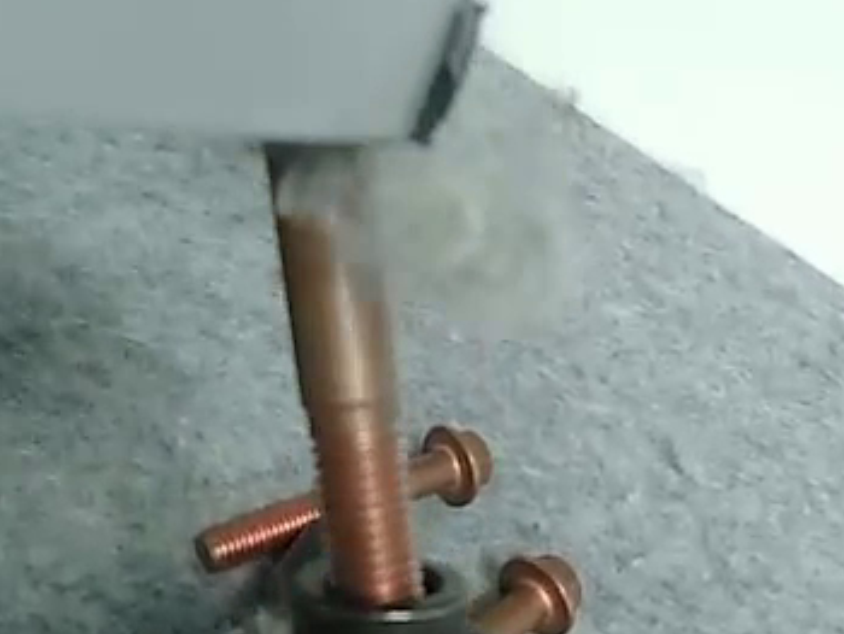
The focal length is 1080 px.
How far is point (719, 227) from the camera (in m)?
0.437
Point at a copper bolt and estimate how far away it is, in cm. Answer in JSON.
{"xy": [538, 589], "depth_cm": 24.0}
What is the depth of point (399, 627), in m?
0.111
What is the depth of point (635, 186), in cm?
43.5
